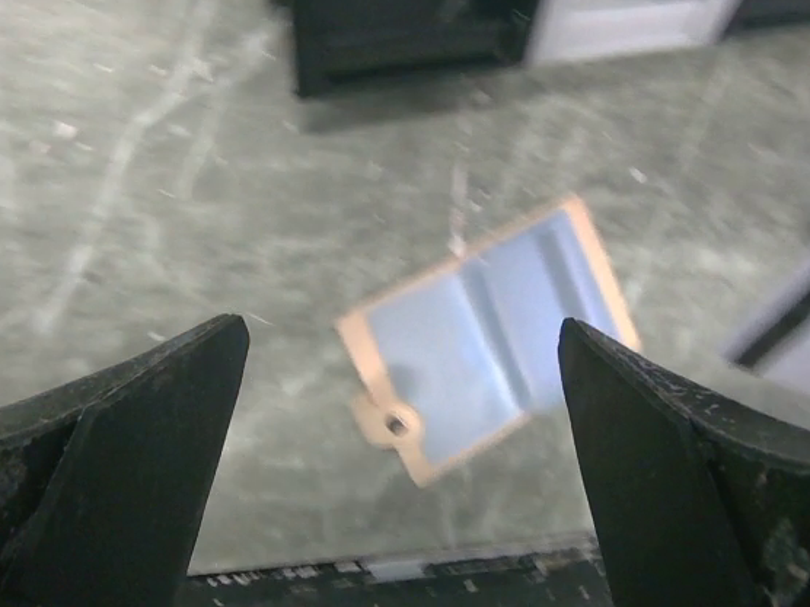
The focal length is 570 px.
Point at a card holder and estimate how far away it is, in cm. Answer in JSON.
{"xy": [482, 332], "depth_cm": 32.1}
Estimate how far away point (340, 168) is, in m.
0.29
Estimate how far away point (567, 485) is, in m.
0.34
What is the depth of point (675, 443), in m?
0.09
